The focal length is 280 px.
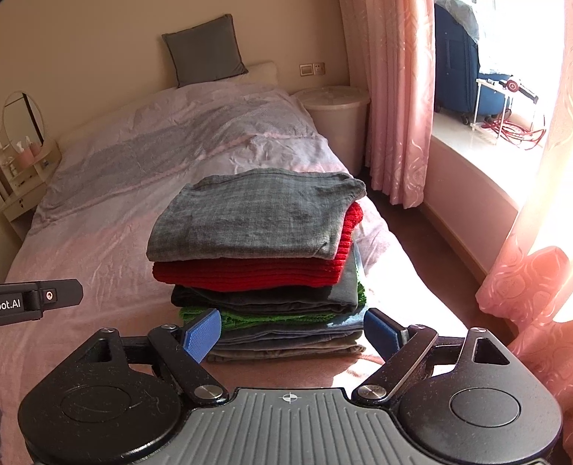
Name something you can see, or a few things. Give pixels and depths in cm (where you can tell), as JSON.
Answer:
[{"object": "window ledge", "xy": [478, 163]}, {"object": "grey garment", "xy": [253, 218], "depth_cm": 35.3}]

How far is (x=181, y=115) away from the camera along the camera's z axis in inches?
45.39

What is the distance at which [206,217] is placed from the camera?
13.93 inches

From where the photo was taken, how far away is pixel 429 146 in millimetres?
1172

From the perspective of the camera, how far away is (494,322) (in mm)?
885

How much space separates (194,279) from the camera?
0.35m

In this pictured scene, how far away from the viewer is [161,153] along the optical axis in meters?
1.09

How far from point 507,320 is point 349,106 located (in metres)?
1.33

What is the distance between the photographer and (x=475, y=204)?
3.158 feet

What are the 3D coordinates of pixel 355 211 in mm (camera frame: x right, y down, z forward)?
(93, -28, 364)

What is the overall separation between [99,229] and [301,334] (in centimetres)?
80.8

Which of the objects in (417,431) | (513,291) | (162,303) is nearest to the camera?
(417,431)

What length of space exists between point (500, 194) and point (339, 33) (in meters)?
1.40

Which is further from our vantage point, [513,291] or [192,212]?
[513,291]

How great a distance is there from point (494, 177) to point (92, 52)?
2.21m

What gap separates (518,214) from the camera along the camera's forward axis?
2.157 feet

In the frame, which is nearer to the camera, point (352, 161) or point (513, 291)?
point (513, 291)

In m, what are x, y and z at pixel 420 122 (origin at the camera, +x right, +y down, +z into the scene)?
(0.609, -0.508, 1.084)
